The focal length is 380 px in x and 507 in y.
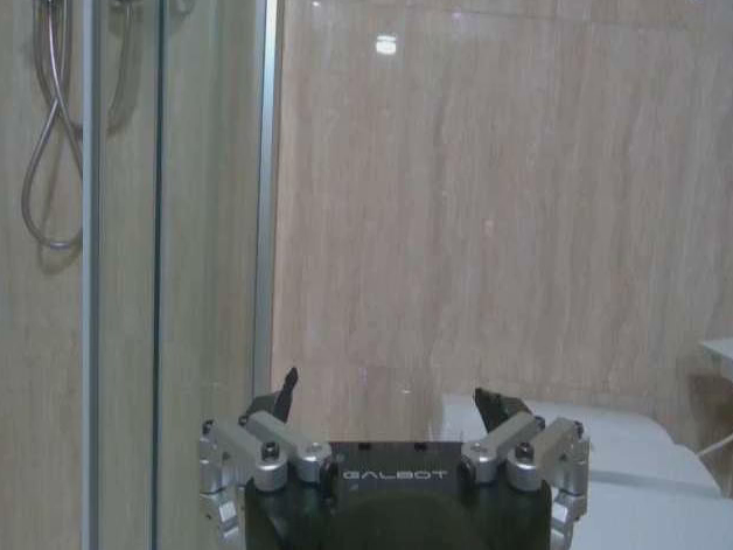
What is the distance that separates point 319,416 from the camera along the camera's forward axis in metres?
0.819

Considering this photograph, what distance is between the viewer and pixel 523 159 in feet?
2.693

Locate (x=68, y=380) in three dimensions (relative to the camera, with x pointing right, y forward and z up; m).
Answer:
(-0.696, 0.883, -0.184)

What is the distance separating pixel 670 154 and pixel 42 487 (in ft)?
4.979

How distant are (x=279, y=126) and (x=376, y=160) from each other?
0.720 ft

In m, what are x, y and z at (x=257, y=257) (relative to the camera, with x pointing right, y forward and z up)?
(-0.235, 0.816, 0.027)

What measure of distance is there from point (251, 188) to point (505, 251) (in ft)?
1.796

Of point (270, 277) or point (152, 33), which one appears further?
point (270, 277)

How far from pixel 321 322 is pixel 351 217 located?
0.184 m

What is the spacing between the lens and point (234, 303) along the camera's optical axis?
745 millimetres

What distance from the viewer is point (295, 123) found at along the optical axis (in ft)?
2.740

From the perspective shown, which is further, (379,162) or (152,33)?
(379,162)

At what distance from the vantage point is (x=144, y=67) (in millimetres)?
429

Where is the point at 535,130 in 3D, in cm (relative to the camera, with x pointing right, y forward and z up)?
(36.6, 82.1, 23.6)

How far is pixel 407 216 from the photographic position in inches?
32.53

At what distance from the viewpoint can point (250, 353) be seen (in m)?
0.832

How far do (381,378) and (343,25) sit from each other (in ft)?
1.931

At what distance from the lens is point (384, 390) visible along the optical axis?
0.818m

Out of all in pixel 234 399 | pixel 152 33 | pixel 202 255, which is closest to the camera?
pixel 152 33

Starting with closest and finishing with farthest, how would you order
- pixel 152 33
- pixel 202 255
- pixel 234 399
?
pixel 152 33 < pixel 202 255 < pixel 234 399

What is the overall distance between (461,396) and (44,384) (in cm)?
95.6

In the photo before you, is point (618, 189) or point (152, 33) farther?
point (618, 189)

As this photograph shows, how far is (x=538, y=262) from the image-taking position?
2.675 feet
